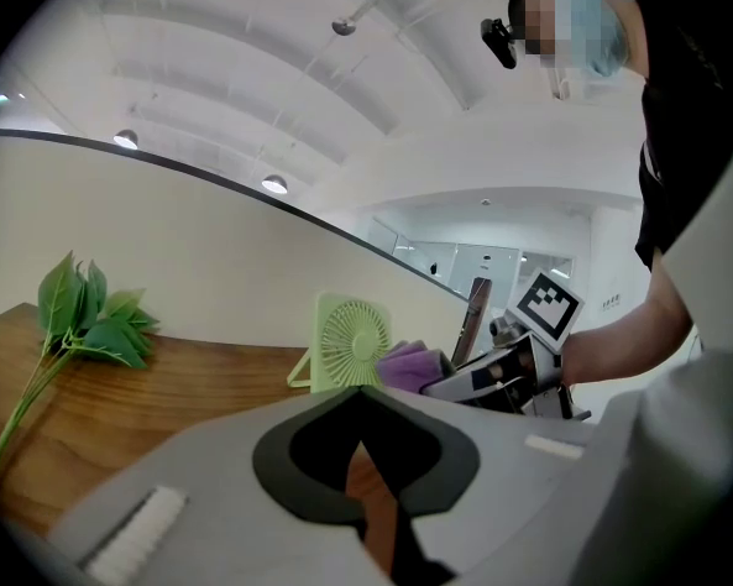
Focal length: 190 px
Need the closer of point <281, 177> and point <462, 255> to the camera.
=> point <281, 177>
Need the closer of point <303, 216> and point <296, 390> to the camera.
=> point <296, 390>
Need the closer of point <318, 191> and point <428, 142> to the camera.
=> point <428, 142>
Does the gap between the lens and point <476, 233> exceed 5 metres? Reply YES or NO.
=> NO
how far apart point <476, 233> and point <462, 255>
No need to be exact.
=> 0.5 metres
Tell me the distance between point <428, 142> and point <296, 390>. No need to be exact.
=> 3.2 metres
